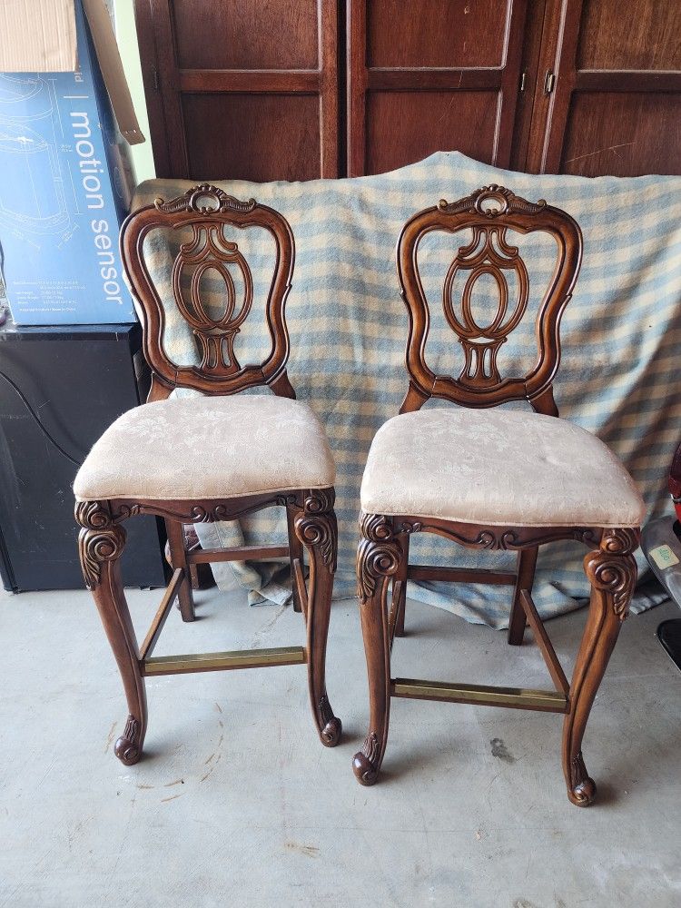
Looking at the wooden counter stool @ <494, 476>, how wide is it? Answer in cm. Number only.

49.5

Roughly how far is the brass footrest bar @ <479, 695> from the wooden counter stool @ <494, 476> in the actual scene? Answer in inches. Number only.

17.4

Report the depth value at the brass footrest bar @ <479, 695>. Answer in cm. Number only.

153.7

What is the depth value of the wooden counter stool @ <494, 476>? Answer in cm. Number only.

140.6

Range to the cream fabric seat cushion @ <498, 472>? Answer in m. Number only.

1.415

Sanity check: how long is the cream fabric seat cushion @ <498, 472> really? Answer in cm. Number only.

47.6

